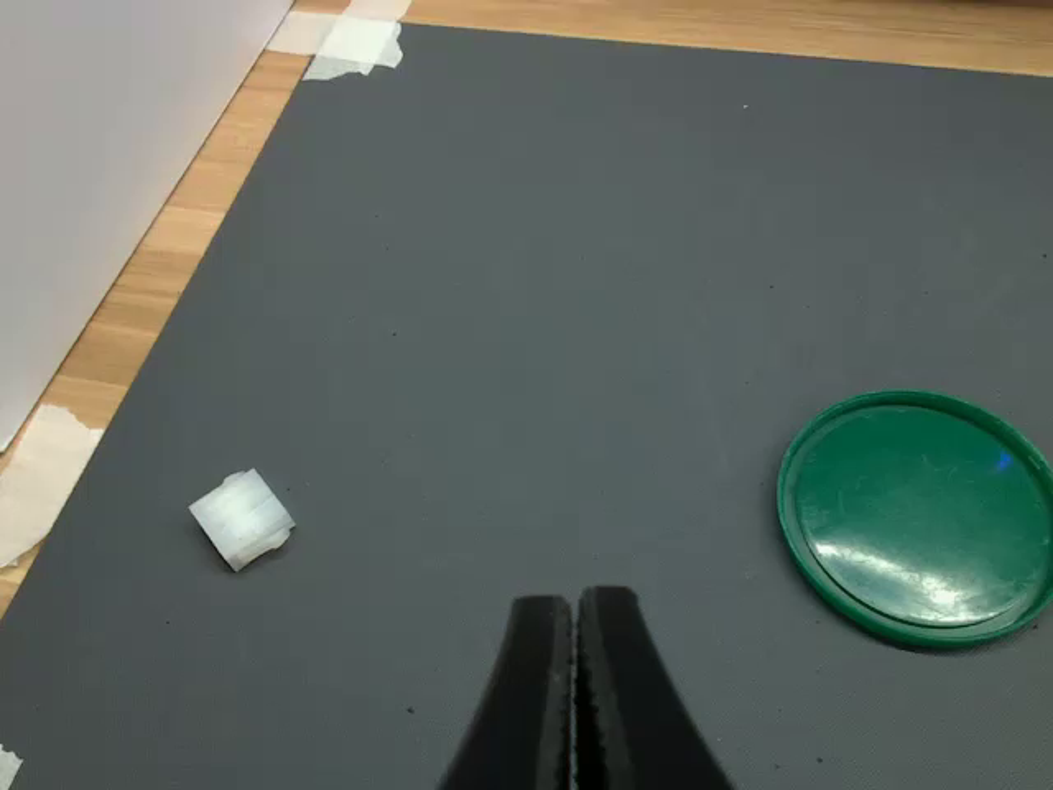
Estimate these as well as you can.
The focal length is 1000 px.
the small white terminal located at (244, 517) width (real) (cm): 2.5
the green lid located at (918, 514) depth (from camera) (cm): 31.5
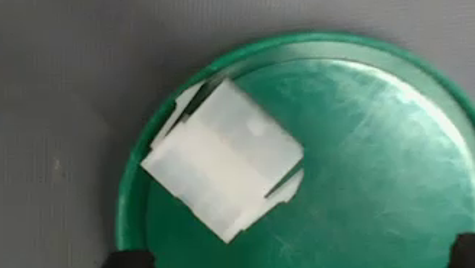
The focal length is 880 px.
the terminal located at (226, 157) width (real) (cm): 3.1
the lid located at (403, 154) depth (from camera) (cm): 19.9
